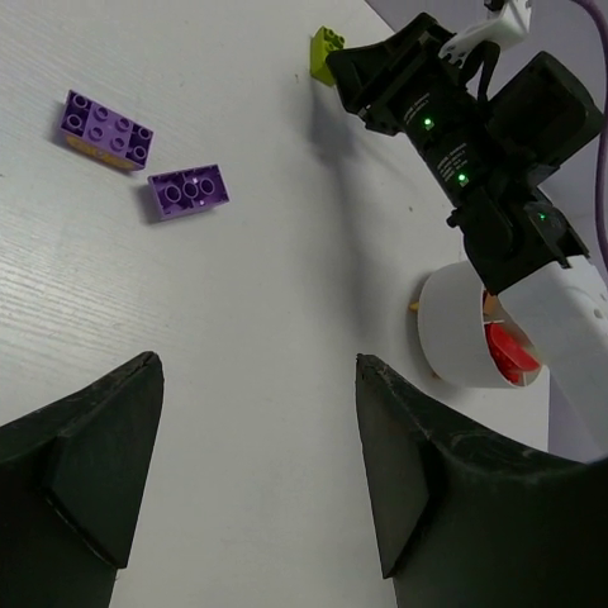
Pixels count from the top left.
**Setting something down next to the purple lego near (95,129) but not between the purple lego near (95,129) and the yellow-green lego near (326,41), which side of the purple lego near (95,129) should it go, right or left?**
Left

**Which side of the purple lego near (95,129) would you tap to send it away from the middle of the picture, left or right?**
Right

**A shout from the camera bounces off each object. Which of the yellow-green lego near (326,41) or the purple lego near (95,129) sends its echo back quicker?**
The purple lego

